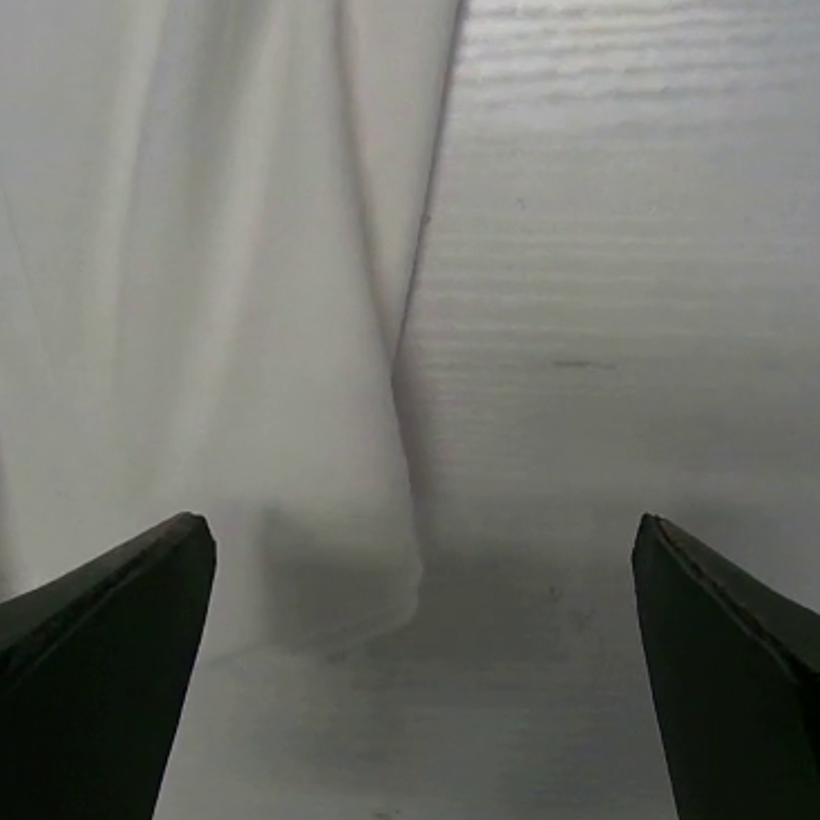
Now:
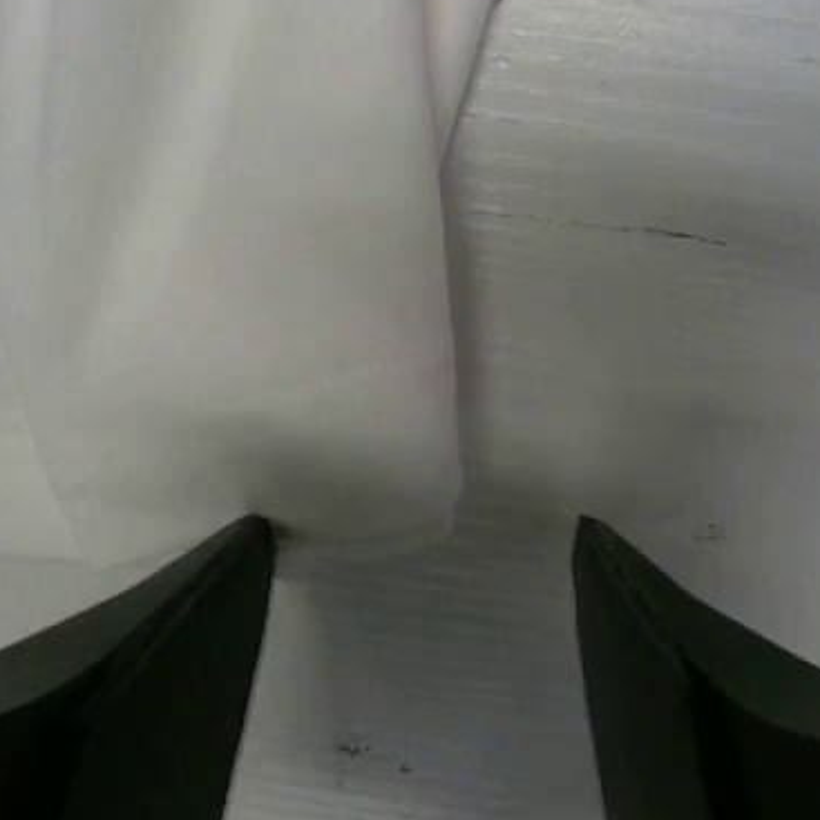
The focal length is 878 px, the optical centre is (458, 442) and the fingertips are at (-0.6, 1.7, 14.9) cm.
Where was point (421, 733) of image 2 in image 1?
[449, 795]
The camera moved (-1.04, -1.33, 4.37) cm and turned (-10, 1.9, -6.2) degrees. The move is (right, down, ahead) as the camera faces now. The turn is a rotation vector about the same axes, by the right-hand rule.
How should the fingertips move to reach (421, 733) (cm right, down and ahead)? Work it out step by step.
Match in image 1: (449, 795)
Lens distortion: small
With the camera's turn undone = (449, 795) rotated by (10, -1.9, 6.2) degrees = (393, 623)
Shift in y = 623 − 733 = -110 px
Pixels from centre = 623 − 442 = 181 px
Depth = (focal length × move down − pixels from centre × move ahead) / shift = (878 × (-1.33) − 181 × 4.37) / (-110) = (-1167.74 − 790.97) / (-110) = -1958.71 / (-110) = 17.8 cm
Right of the camera = (x − centre x) × depth / focal length = (421 − 458) × 17.8 / 878 = -0.8 cm
Down from the camera = (y − centre y) × depth / focal length = (733 − 442) × 17.8 / 878 = 5.9 cm
Offset = (right, down, depth) − fingertips = (-0.8, 5.9, 17.8) − (-0.6, 1.7, 14.9) = (-0.2, 4.2, 2.9) cm
Between the fingers? no
